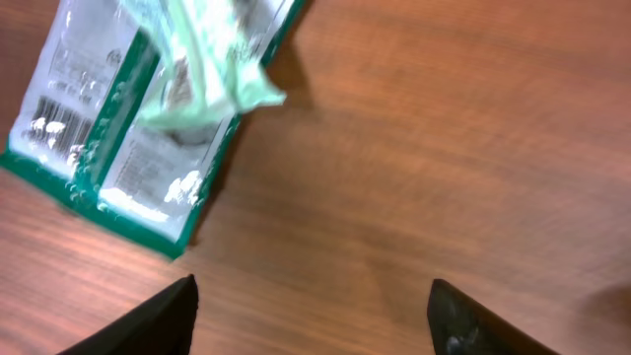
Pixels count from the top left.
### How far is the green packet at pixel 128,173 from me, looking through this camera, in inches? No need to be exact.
From the viewpoint of this photo, the green packet at pixel 128,173 is 8 inches away.

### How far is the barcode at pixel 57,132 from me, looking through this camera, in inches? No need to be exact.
From the viewpoint of this photo, the barcode at pixel 57,132 is 8 inches away.

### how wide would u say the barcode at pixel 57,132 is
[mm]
Width-wise, the barcode at pixel 57,132 comes in at 36 millimetres.

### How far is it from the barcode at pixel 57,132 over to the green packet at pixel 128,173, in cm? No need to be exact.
Taking depth into account, the barcode at pixel 57,132 and the green packet at pixel 128,173 are 5 centimetres apart.

